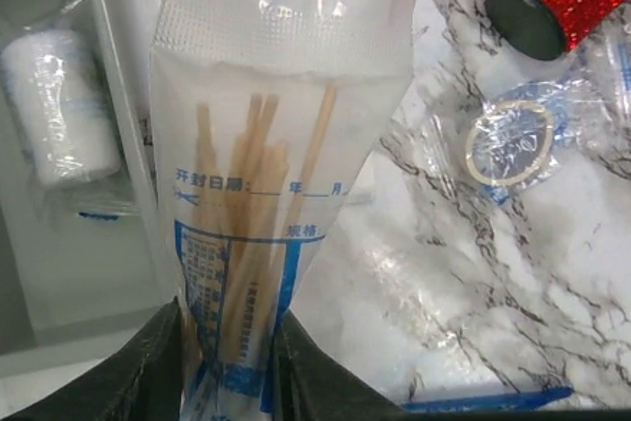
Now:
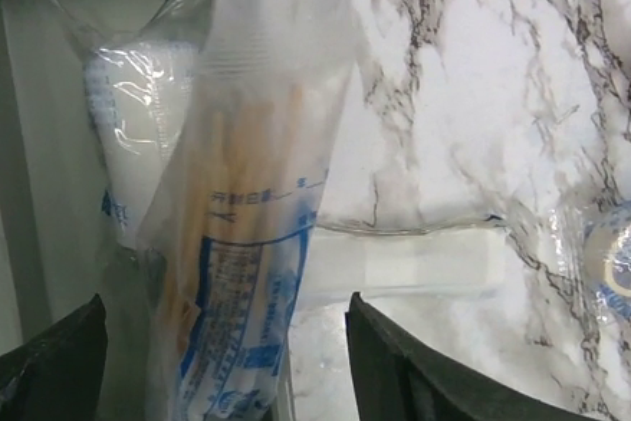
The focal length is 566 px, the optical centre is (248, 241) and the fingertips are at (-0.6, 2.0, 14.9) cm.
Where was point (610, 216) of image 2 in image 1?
[477, 118]
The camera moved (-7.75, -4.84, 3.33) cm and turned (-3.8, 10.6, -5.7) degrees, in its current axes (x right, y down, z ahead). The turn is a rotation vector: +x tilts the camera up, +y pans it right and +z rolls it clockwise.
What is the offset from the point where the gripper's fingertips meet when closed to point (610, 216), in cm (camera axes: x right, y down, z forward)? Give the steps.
Match in image 1: (477, 118)
Lens distortion: small
Corrected for the turn = (477, 118) rotated by (3.8, -10.6, 5.7) degrees = (377, 104)
Disparity in x = 377 - 610 = -233 px
Pixels from centre = 377 - 248 = 129 px
Depth = (focal length · move right - pixels from centre · move ahead) / disparity = (566 · (-7.75) - 129 · 3.33) / (-233) = (-4386.5 - 429.57) / (-233) = -4816.07 / (-233) = 20.7 cm
Right of the camera ≈ 13.4 cm
Down from the camera ≈ -0.9 cm
From the fingertips = (right, down, depth) - fingertips = (13.4, -0.9, 20.7) - (-0.6, 2.0, 14.9) = (14.0, -2.9, 5.8) cm
Between the fingers? no
